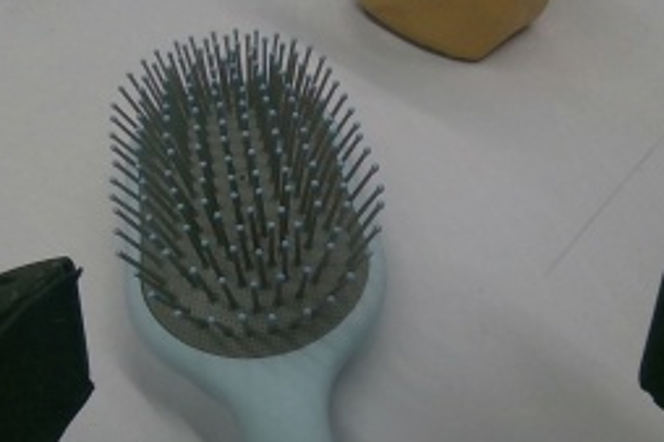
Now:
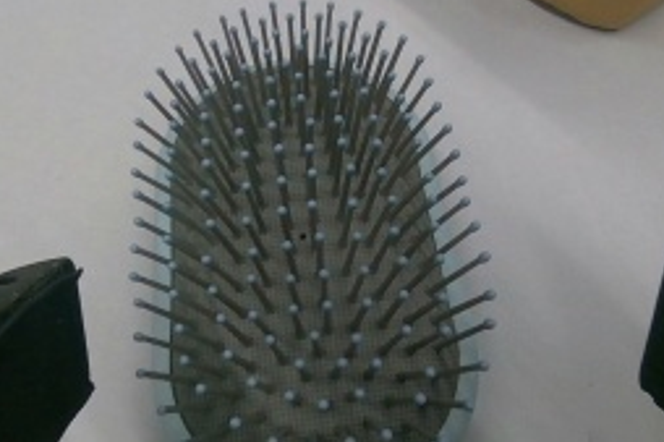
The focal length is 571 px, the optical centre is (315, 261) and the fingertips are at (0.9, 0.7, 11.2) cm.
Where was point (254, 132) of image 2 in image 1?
[204, 128]
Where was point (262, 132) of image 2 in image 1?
[211, 128]
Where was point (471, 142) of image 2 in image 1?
[377, 138]
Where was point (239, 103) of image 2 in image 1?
[195, 106]
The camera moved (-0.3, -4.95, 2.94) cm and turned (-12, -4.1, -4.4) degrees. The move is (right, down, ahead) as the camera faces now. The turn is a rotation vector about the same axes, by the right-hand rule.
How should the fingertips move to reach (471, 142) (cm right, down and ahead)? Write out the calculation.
In image 1: (377, 138)
Lens distortion: small
Without the rotation = (377, 138) rotated by (12, 4.1, 4.4) degrees = (440, 10)
Disparity in y = 10 - 142 = -132 px
Pixels from centre = 10 - 261 = -251 px
Depth = (focal length * move down - pixels from centre * move ahead) / disparity = (571 * (-4.95) - (-251) * 2.94) / (-132) = (-2826.45 - (-737.94)) / (-132) = -2088.51 / (-132) = 15.8 cm
Right of the camera = (x - centre x) * depth / focal length = (471 - 315) * 15.8 / 571 = 4.3 cm
Down from the camera = (y - centre y) * depth / focal length = (142 - 261) * 15.8 / 571 = -3.3 cm
From the fingertips = (right, down, depth) - fingertips = (4.3, -3.3, 15.8) - (0.9, 0.7, 11.2) = (3.4, -4.0, 4.6) cm
Between the fingers? no
